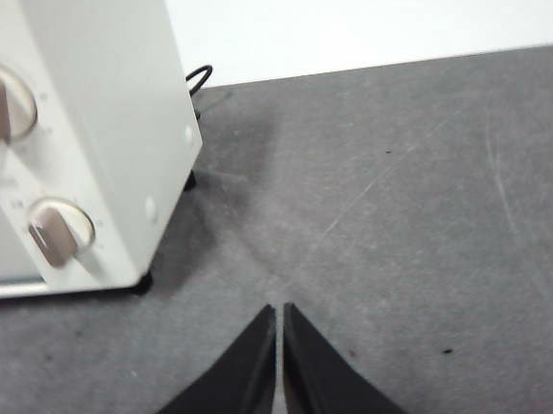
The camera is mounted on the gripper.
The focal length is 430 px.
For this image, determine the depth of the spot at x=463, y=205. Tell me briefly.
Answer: It's roughly 13.6 inches from the lens.
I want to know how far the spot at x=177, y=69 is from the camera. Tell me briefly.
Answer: I'd say 15.0 inches.
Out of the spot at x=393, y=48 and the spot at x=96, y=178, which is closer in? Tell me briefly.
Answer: Closer: the spot at x=96, y=178
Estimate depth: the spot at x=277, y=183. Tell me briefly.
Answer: Somewhere near 16.4 inches.
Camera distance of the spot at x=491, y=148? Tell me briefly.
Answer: Roughly 16.3 inches.
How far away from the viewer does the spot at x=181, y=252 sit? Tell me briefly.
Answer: Approximately 13.6 inches.
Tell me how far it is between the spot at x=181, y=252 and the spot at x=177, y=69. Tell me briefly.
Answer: Straight line: 6.3 inches.
